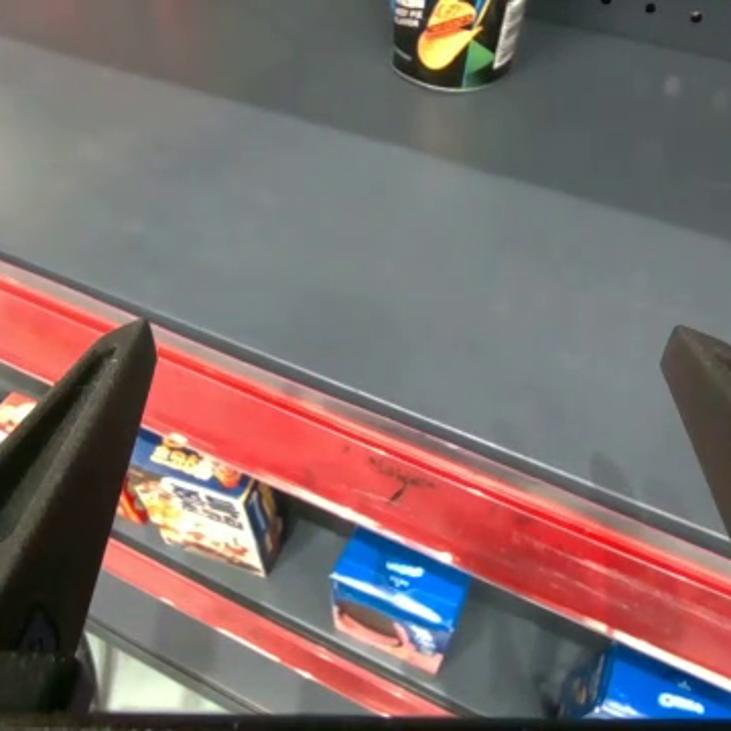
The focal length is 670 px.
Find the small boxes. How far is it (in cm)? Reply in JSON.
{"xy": [401, 589], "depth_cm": 43.8}
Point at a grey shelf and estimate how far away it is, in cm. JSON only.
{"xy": [535, 242], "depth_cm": 31.9}
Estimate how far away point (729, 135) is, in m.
0.37
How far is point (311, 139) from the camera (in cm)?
35.8
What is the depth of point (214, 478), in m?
0.47
